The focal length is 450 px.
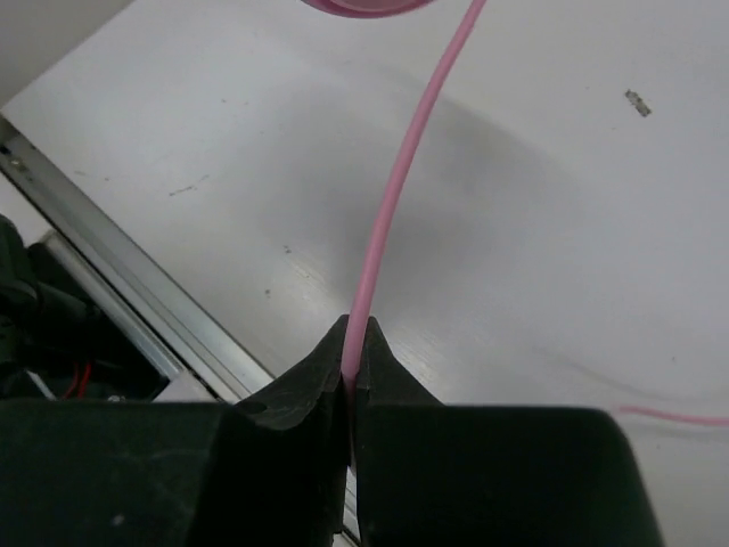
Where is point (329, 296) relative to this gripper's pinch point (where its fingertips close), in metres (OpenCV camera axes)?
(-0.030, 0.002, 0.215)

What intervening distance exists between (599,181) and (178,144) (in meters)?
0.395

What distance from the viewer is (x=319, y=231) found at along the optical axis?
38.8 centimetres

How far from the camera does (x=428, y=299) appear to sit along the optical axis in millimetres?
353

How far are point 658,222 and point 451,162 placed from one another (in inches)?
6.87

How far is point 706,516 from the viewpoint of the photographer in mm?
278

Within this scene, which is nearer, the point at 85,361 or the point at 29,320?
the point at 29,320

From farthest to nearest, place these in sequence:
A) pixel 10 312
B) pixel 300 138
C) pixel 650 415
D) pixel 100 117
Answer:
pixel 100 117 → pixel 300 138 → pixel 650 415 → pixel 10 312

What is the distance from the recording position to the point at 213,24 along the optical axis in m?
0.503

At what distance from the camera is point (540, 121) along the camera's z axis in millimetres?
403

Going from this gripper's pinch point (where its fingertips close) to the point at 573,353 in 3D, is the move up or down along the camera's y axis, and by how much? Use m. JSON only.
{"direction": "down", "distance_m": 0.042}

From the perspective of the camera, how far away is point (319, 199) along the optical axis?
1.311ft

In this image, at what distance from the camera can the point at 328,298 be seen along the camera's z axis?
0.364m

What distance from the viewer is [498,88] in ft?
1.387

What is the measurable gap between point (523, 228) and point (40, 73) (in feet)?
1.825

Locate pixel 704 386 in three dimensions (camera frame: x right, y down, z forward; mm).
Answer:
(228, 81, 306)

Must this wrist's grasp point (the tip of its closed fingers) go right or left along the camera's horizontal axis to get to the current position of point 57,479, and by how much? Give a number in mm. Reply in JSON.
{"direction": "left", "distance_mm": 16}

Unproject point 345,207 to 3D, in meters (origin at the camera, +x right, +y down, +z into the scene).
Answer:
(-0.025, -0.055, 0.393)

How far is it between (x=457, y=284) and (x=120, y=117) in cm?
39.2

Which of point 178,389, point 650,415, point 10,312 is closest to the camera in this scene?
point 10,312

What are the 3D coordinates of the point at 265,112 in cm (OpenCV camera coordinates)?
(-10.9, -15.8, 44.6)

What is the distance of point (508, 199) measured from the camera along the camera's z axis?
37.8cm

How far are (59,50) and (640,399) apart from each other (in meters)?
0.674

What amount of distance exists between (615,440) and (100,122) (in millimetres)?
559

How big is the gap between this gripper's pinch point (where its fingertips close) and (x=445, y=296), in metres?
0.213

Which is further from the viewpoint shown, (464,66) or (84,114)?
(84,114)

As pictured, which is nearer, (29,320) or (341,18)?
(29,320)
